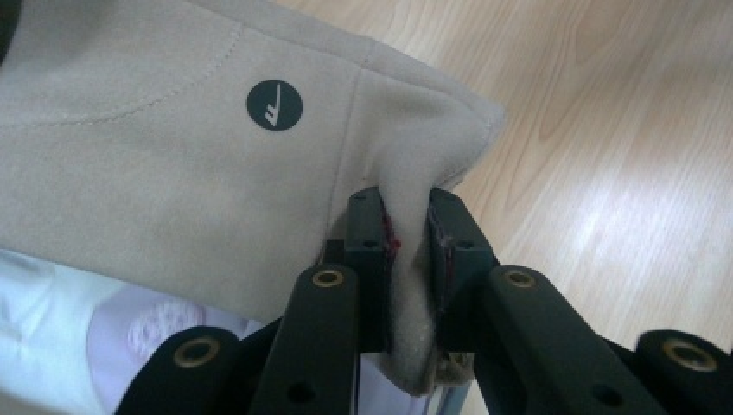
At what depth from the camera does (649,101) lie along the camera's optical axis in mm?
224

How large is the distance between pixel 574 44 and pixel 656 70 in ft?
0.163

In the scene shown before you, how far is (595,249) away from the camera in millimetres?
208

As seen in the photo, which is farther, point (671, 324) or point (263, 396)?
point (671, 324)

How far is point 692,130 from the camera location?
21.6cm

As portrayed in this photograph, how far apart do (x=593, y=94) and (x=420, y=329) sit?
0.720 feet

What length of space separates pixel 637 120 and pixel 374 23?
0.183m

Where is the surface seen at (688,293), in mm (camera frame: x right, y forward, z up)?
(169, 195, -45)

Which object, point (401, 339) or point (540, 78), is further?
point (540, 78)

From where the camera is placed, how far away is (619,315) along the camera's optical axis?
198 millimetres

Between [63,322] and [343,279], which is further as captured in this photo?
[63,322]

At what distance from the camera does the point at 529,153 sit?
0.749ft

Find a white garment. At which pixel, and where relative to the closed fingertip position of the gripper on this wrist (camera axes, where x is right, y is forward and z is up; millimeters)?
[78,329], offset (-133, 46, -45)

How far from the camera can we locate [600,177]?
8.57 inches

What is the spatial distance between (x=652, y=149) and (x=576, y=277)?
89 millimetres

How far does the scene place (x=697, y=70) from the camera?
224 mm

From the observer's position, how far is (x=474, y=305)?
0.078 metres

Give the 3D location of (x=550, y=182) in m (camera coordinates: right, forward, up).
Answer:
(0.109, 0.222, 0.015)

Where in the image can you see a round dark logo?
[275,104]
